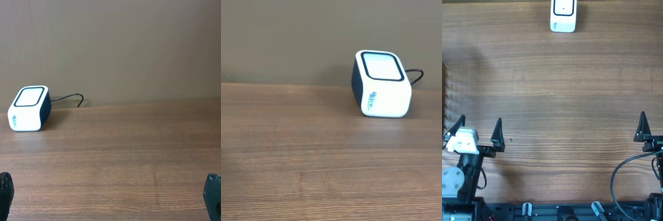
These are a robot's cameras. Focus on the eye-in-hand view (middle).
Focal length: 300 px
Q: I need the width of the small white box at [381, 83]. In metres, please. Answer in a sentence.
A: Width-wise, the small white box at [381, 83] comes in at 0.112 m.
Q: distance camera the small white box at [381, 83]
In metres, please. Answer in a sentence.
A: From the viewpoint of this photo, the small white box at [381, 83] is 0.524 m away.
